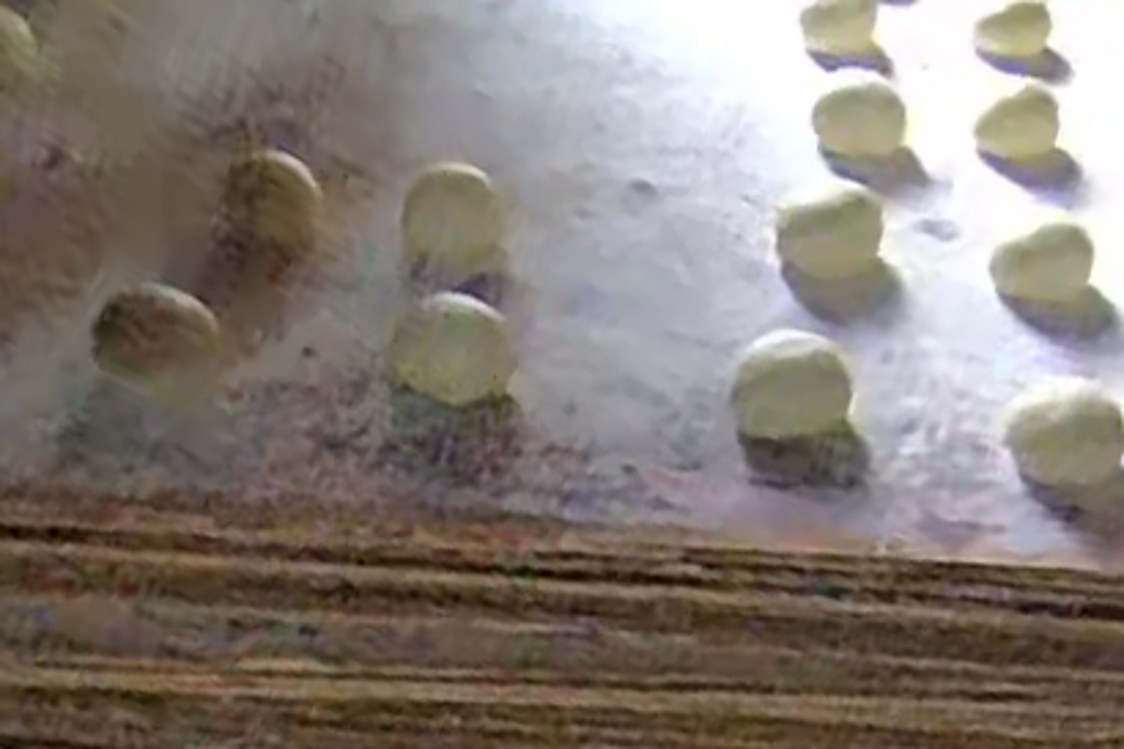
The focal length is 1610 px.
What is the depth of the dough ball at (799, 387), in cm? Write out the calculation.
Opposite edges: (729, 390), (853, 390)
Physical span ≈ 3.5 cm
Apparent span = 853 - 729 = 124 px
Depth = focal length × physical span / apparent span = 1610 × 3.5 / 124 = 45.4 cm
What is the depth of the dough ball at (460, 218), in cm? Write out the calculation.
Opposite edges: (453, 162), (453, 275)
Physical span ≈ 3.6 cm
Apparent span = 275 - 162 = 113 px
Depth = focal length × physical span / apparent span = 1610 × 3.6 / 113 = 51.3 cm
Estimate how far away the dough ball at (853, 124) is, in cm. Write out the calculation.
Opposite edges: (810, 119), (907, 119)
Physical span ≈ 3.4 cm
Apparent span = 907 - 810 = 97 px
Depth = focal length × physical span / apparent span = 1610 × 3.4 / 97 = 56.4 cm
